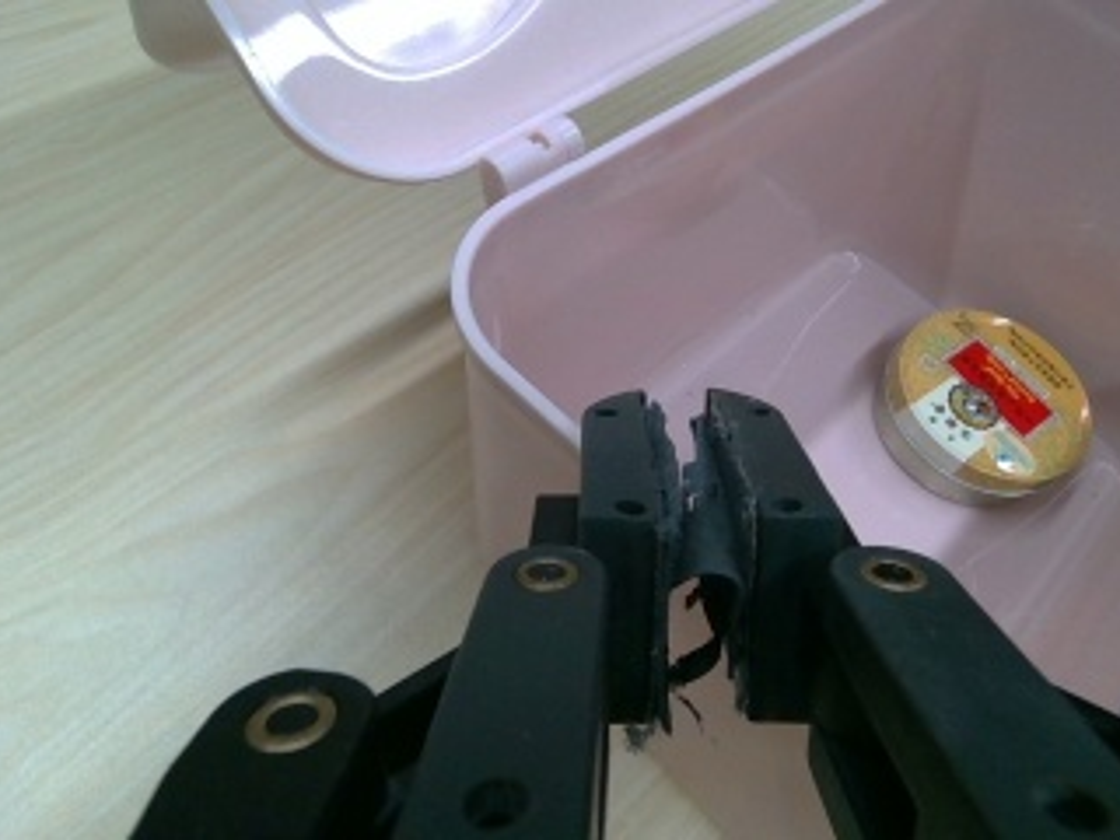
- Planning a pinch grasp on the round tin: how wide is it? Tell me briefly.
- Somewhere near 66 mm.
